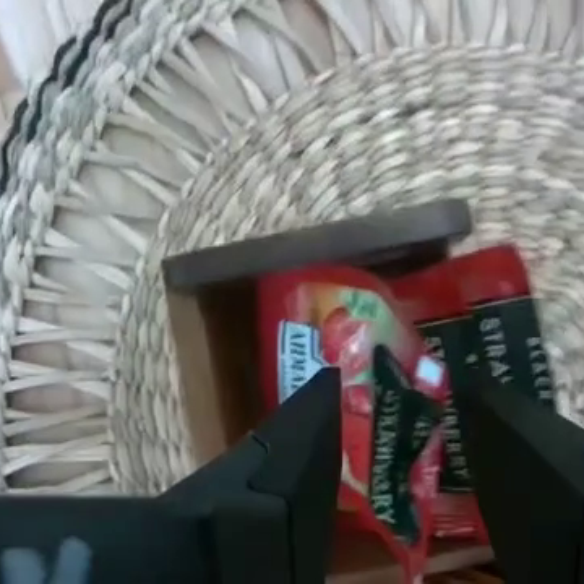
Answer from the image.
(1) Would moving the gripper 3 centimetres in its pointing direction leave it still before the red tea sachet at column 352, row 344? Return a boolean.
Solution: false
